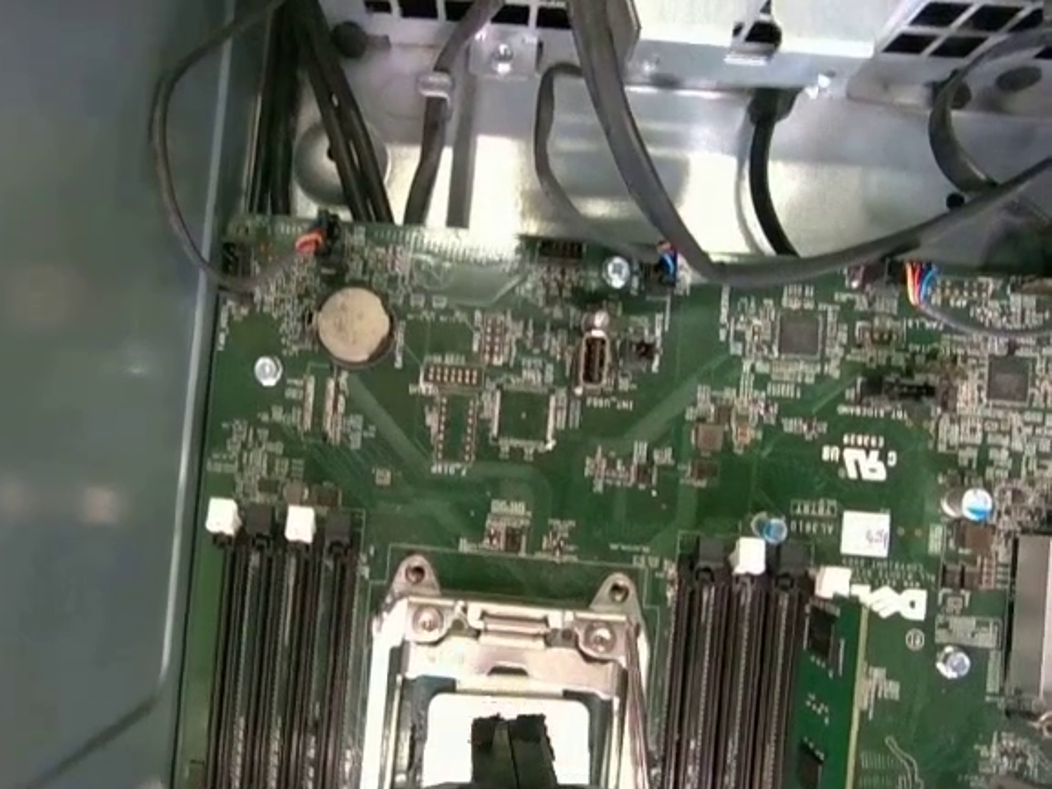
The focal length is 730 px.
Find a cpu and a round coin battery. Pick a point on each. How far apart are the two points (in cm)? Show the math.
Cpu: pixel (441, 749), depth ≈ 19.1 cm
Round coin battery: pixel (349, 326), depth ≈ 19.7 cm
Gap across the image ≈ 11.5 cm
Depth gap = 19.7 - 19.1 = 0.6 cm
Total distance = √(gap across the image² + depth gap²) = √(11.5² + 0.6²) = 11.5 cm
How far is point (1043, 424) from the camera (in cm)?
19.7
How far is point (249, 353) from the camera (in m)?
0.203
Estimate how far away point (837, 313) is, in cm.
19.9
